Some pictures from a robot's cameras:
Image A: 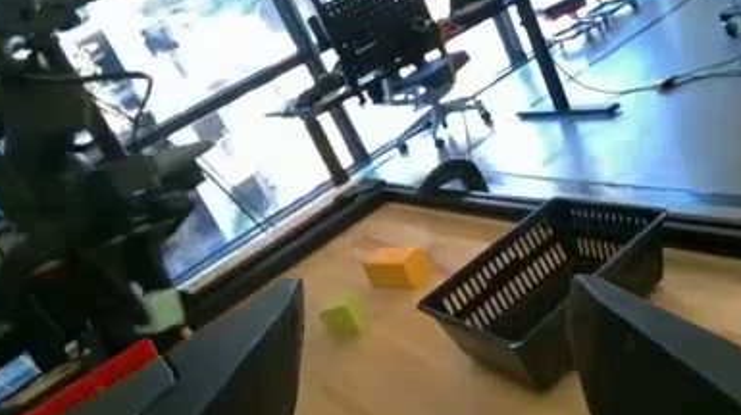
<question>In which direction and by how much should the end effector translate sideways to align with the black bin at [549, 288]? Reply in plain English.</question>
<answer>The lateral move that lines the hand up with the black bin at [549, 288] is 12.2 cm to the right.</answer>
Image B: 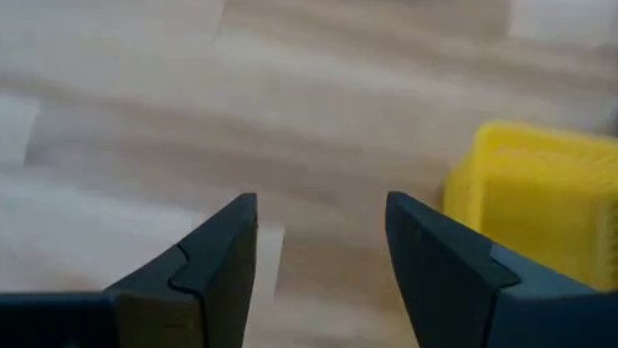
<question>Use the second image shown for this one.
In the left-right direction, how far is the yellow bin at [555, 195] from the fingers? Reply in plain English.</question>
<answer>Centering the tool tip on the yellow bin at [555, 195] calls for a sideways translation of 13.9 cm to the right.</answer>
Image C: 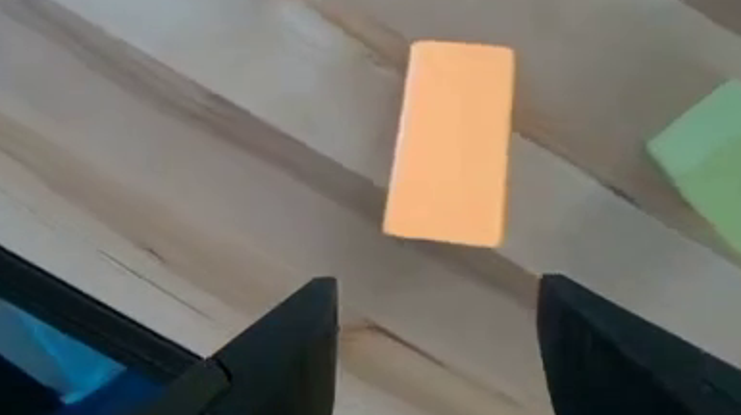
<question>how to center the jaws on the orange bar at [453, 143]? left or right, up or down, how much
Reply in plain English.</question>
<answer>In the wrist camera view, aligning the jaws with the orange bar at [453, 143] takes a move of 0.6 cm to the right and 1.4 cm up.</answer>
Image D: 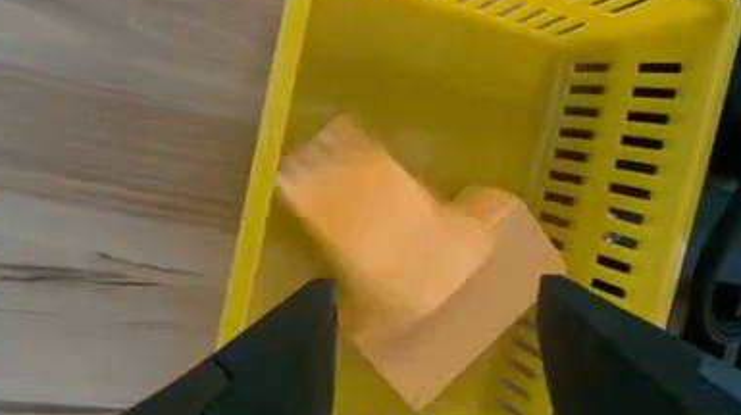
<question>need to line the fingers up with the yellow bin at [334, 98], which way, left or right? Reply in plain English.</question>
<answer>In the photo, the yellow bin at [334, 98] is found to the left of the gripper.</answer>
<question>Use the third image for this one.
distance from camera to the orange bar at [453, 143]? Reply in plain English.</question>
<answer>Judging by eye, the orange bar at [453, 143] is 15.2 cm from the camera.</answer>
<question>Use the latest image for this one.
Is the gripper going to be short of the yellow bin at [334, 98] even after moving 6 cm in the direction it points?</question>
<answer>yes</answer>
